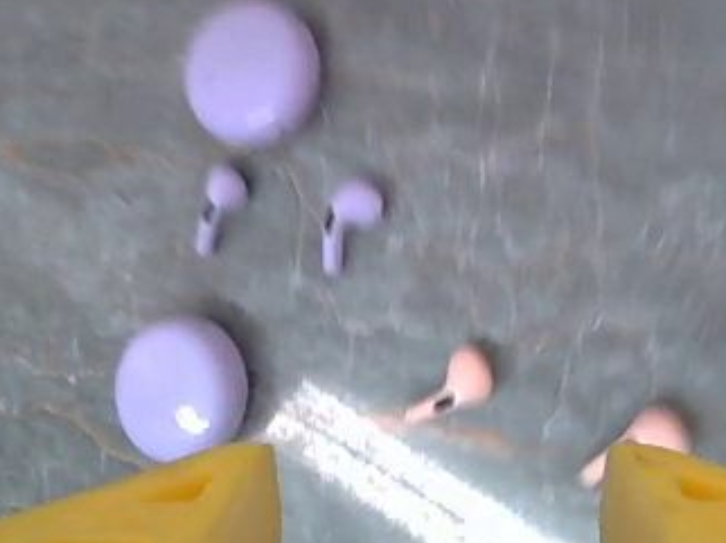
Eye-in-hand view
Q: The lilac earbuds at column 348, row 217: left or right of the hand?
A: left
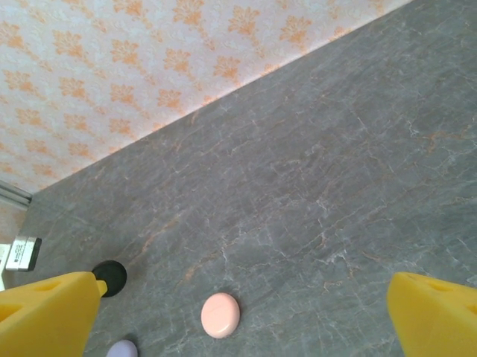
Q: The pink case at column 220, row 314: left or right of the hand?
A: left
